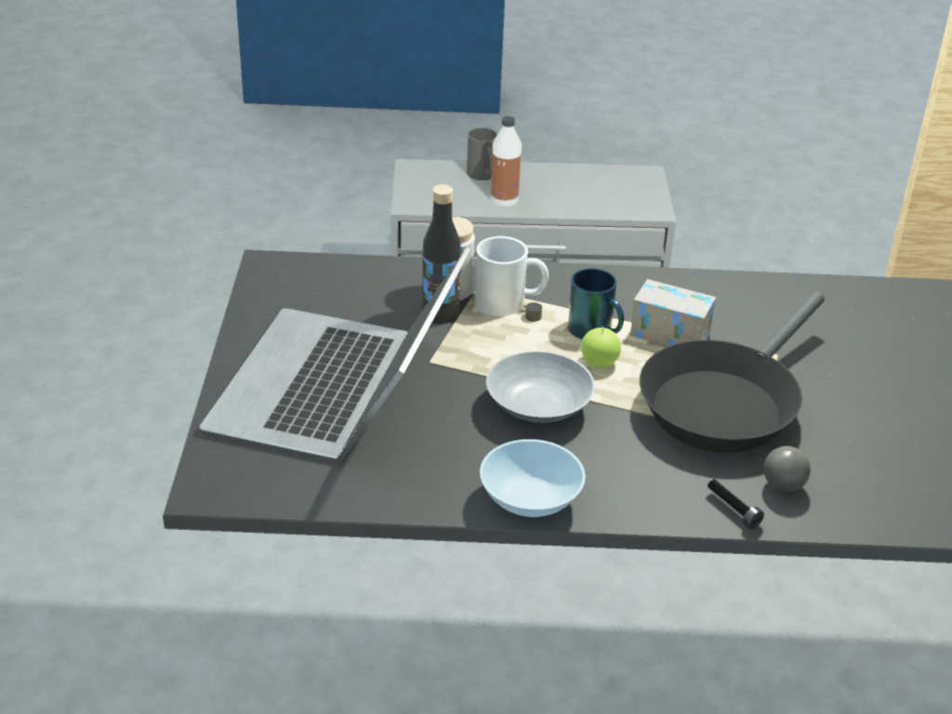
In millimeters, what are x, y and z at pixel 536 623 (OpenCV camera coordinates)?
(125, 548, 2857)

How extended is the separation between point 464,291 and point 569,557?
0.937 metres

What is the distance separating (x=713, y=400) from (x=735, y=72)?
3.187 meters

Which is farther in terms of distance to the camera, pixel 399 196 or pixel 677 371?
pixel 399 196

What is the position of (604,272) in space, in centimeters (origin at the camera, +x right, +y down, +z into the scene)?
(20.5, -13.4, 221.2)

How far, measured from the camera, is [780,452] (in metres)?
1.916

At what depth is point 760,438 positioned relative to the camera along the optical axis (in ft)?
6.468

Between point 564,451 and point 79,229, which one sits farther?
point 79,229

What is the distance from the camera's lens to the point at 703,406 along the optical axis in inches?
81.92

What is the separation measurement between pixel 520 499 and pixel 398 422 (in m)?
0.240

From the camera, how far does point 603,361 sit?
2.128 meters

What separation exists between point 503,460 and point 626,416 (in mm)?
234

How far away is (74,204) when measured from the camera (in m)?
4.143

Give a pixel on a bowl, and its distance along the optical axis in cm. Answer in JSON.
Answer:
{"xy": [532, 477], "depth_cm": 194.2}

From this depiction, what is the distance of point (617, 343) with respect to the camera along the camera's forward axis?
6.996ft

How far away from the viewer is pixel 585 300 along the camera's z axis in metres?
2.173

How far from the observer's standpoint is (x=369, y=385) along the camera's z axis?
2088 millimetres

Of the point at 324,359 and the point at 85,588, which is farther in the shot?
the point at 85,588
